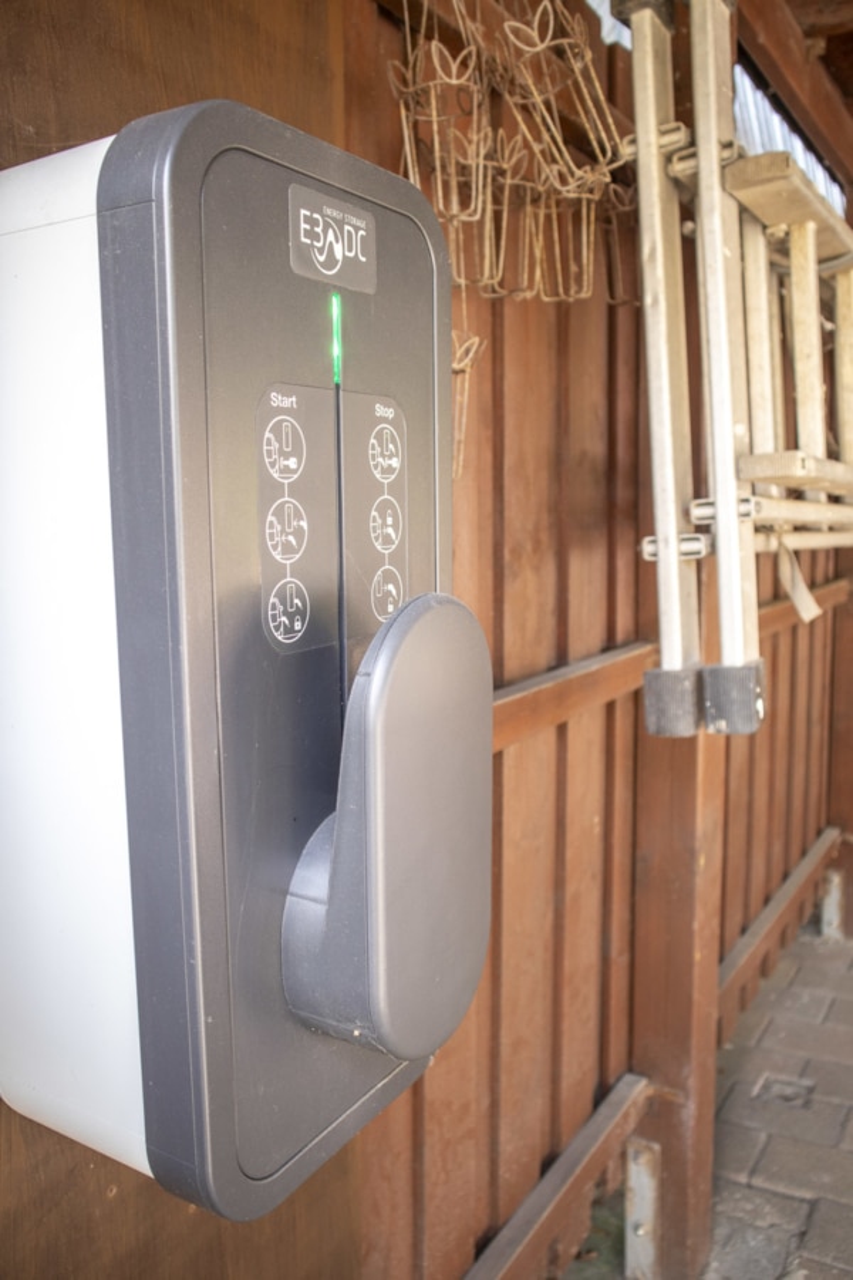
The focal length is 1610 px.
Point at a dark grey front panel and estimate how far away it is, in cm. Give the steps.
Pixel: (253, 598)
Edge pixels: (228, 1212), (270, 128)
Size in the image = sqrt((270 - 228)**2 + (1212 - 128)**2) = 1085 px
Real size ~ 47.9 cm
Distance = focal length * real size / size in the image = 1610 * 47.9 / 1085 = 71.1 cm
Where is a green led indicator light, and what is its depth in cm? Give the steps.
Pixel: (336, 339)
Edge pixels: (336, 293), (336, 386)
Size in the image = 386 - 293 = 93 px
Real size ~ 4.2 cm
Distance = focal length * real size / size in the image = 1610 * 4.2 / 93 = 72.7 cm
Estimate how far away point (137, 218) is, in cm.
68.4
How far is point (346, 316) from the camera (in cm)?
73.7
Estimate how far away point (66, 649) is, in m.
0.71
